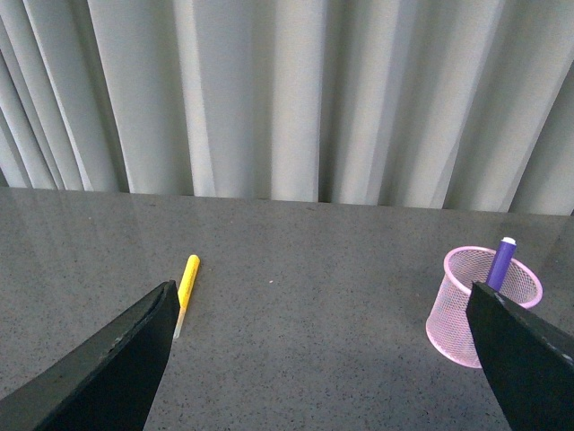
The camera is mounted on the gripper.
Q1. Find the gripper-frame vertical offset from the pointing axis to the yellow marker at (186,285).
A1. 22.3 cm down.

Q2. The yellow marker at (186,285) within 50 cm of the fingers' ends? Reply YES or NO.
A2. YES.

